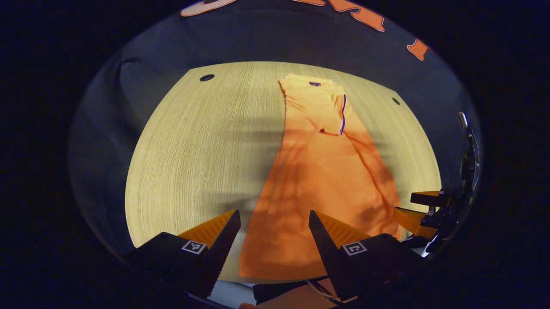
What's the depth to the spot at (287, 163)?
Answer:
Roughly 241mm.
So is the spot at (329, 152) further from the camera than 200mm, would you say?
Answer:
Yes.
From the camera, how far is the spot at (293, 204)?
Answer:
Roughly 208mm.
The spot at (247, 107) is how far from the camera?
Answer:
Roughly 310mm.
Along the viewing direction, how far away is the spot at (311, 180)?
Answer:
Roughly 229mm.
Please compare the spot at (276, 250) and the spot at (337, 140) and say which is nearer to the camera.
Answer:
The spot at (276, 250).
